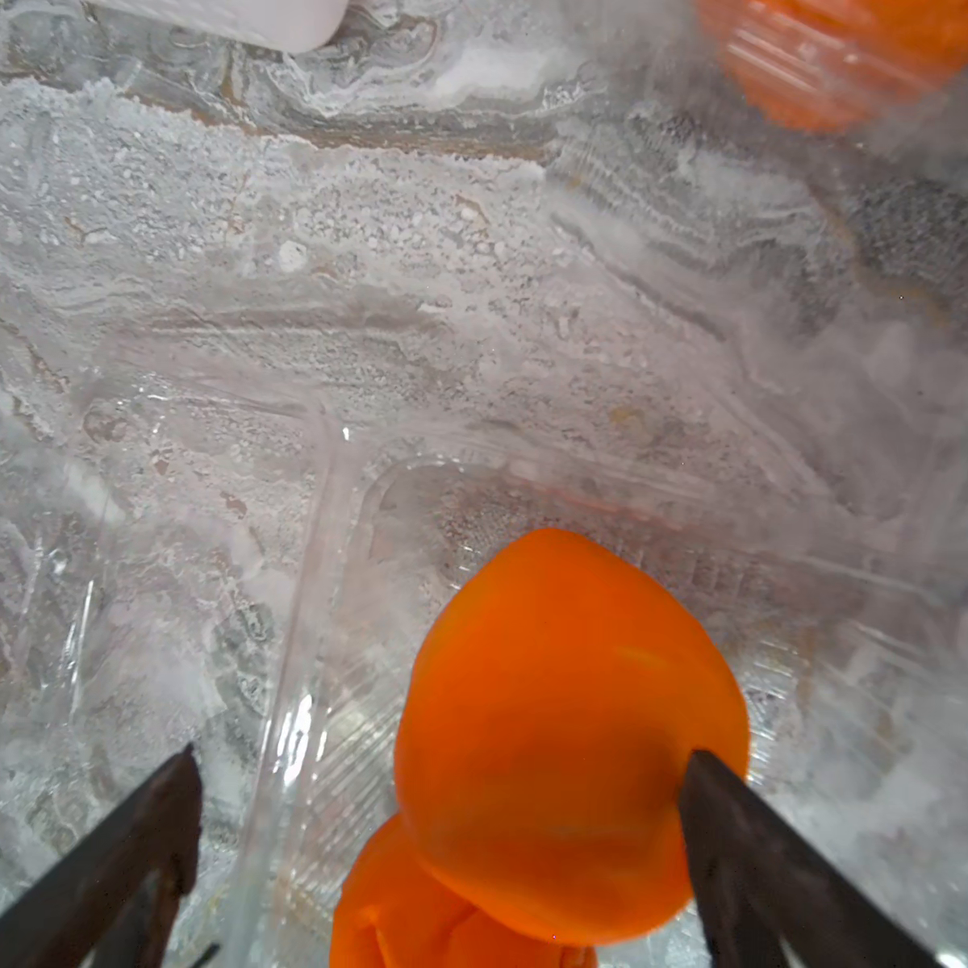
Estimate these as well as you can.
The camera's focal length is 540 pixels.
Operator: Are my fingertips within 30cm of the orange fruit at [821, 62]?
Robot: Yes
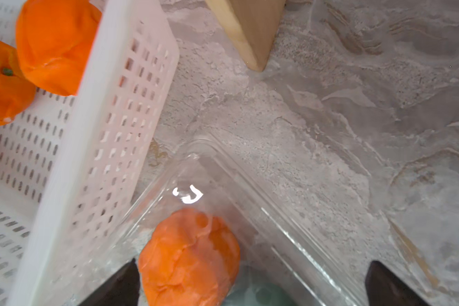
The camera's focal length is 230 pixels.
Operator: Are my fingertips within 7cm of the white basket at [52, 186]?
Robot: No
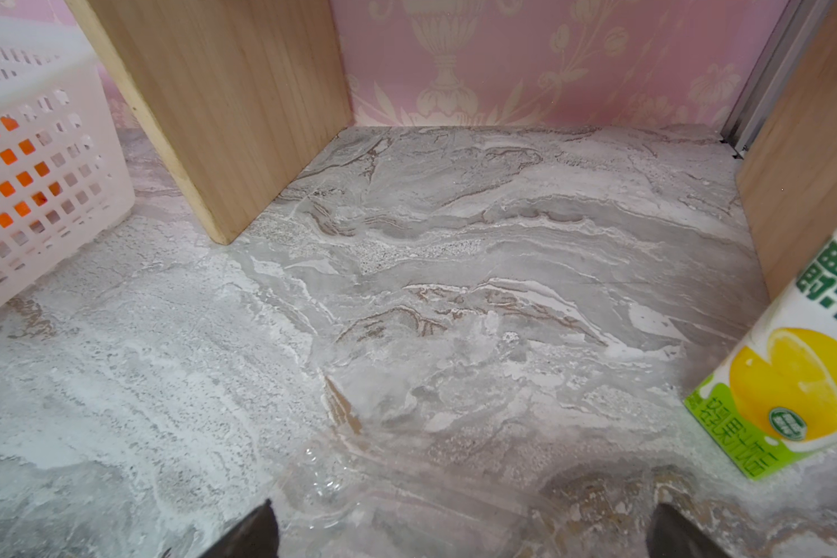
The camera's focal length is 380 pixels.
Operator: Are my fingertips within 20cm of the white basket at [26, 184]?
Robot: No
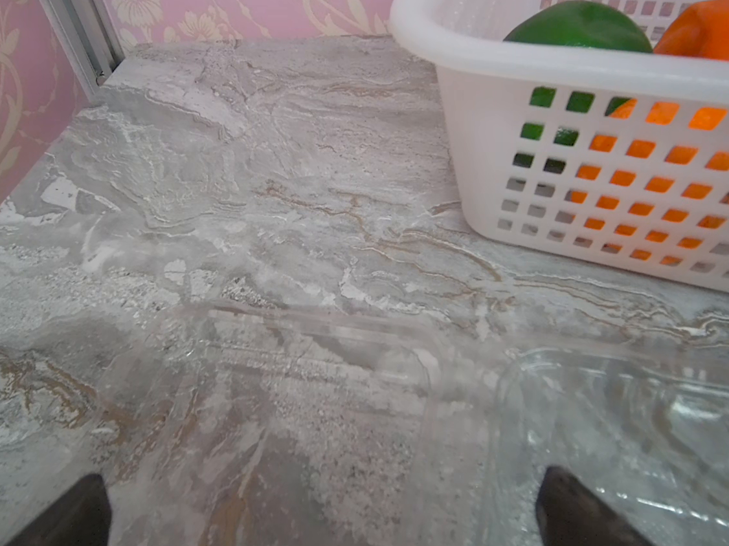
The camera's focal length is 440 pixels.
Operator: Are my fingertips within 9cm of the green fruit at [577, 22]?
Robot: No
